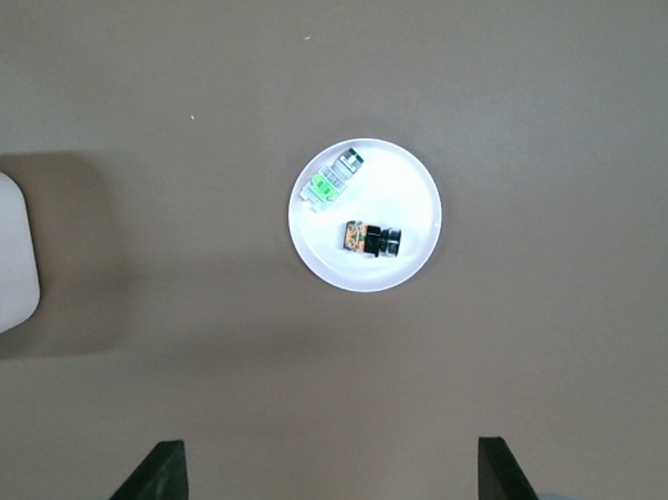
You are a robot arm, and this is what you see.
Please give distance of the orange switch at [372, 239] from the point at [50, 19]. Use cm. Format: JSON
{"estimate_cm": 46.2}
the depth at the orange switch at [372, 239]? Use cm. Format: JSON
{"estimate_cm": 59.0}
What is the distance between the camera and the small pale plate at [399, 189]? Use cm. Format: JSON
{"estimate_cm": 60.7}
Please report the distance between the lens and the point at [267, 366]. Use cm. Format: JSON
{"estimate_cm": 64.5}
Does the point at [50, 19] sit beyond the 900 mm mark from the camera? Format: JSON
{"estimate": false}
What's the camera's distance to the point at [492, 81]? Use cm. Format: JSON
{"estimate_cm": 58.7}
